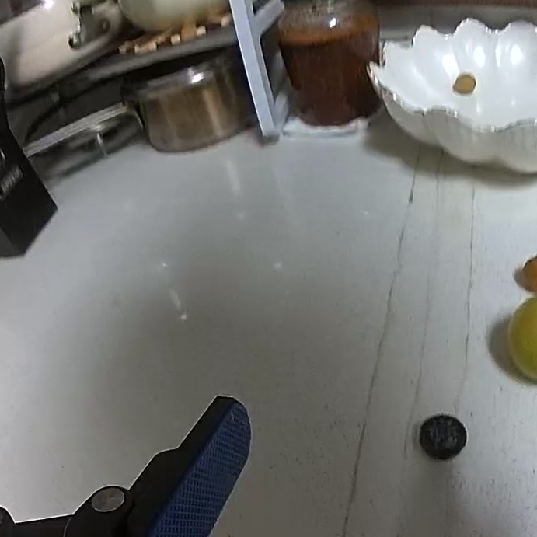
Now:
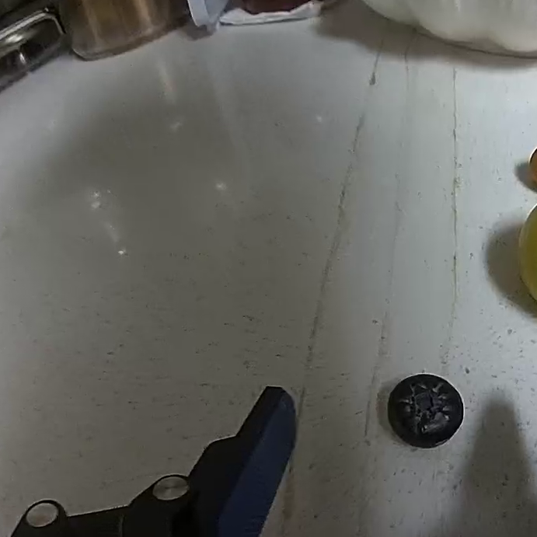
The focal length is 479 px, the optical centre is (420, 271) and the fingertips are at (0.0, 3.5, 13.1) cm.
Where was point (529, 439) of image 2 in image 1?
[510, 458]
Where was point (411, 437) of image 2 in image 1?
[433, 453]
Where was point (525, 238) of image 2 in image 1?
[511, 327]
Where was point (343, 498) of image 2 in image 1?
[388, 491]
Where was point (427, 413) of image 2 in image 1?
[443, 437]
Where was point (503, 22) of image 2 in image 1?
[509, 152]
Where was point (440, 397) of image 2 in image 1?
[452, 428]
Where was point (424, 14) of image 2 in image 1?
[449, 145]
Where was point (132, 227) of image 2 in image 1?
[198, 295]
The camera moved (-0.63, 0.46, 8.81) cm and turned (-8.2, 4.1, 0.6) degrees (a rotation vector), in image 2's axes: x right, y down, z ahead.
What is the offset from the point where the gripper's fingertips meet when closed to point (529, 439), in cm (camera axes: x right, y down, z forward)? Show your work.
In image 1: (510, 458)
Lens distortion: too large to triangulate
Estimated depth ≈ 14.1 cm
Right of the camera ≈ 3.4 cm
Down from the camera ≈ 5.3 cm
Offset = (right, down, depth) - fingertips = (3.4, 5.3, 14.1) - (0.0, 3.5, 13.1) = (3.4, 1.8, 1.0) cm
Between the fingers? no
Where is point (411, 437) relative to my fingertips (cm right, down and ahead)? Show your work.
In image 1: (433, 453)
Lens distortion: too large to triangulate
Estimated depth ≈ 13.5 cm
Right of the camera ≈ -0.3 cm
Down from the camera ≈ 4.9 cm
Offset = (right, down, depth) - fingertips = (-0.3, 4.9, 13.5) - (0.0, 3.5, 13.1) = (-0.3, 1.4, 0.4) cm
Between the fingers? maybe
